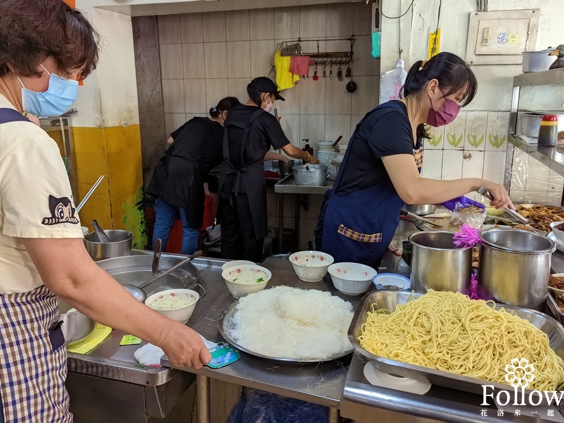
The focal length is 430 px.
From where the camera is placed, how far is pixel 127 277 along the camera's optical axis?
6.81 ft

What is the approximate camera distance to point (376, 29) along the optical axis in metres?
3.55

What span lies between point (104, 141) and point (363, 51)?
2.73 meters

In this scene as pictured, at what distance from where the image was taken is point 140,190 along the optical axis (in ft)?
15.1

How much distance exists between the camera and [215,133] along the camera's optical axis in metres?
4.14

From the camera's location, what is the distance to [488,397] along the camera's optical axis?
1.14 m

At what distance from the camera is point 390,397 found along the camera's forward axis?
1134mm

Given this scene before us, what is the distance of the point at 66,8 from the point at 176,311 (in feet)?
3.27

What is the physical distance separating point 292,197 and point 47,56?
402 centimetres

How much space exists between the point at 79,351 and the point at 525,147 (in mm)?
2407

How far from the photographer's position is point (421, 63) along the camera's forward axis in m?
2.14

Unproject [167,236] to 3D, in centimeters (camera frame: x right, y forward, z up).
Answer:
(-112, 433, -25)

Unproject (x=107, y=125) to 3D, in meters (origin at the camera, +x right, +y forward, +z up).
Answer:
(-1.61, 4.07, 0.80)

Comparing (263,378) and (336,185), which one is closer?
(263,378)

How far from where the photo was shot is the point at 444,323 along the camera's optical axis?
50.7 inches

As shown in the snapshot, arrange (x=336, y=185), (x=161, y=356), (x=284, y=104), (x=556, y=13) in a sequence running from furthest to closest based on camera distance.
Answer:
(x=284, y=104) → (x=556, y=13) → (x=336, y=185) → (x=161, y=356)

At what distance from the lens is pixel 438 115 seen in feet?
6.92

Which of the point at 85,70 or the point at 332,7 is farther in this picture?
the point at 332,7

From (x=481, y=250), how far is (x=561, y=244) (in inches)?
28.6

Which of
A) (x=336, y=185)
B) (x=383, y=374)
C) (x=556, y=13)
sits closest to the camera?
(x=383, y=374)

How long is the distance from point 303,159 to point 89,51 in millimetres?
3191

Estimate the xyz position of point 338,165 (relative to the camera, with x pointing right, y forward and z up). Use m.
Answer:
(0.53, 4.04, 0.43)

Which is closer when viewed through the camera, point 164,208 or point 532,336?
point 532,336
